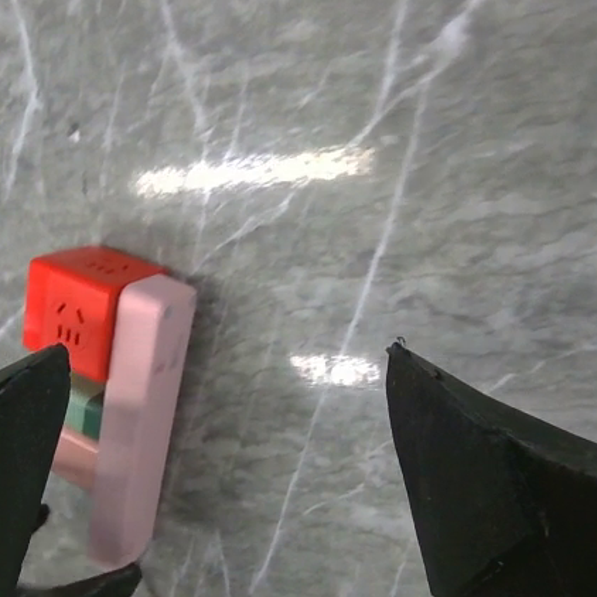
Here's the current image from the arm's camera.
Plotting raw top-origin pixel (x, y) centers on a standard y-up chart, which point sits nearer the chart's bottom, the red socket cube seen at (77, 317) or the pink plug seen at (135, 423)? Answer: The red socket cube.
Should someone behind the camera, looking the same way, grab the red socket cube seen at (77, 317) with their right or left hand to avoid reaching across their body? Answer: Left.
Suppose the photo is turned upside down. Does the red socket cube seen at (77, 317) end up nearer the bottom than the pink plug seen at (135, 423)? Answer: Yes.
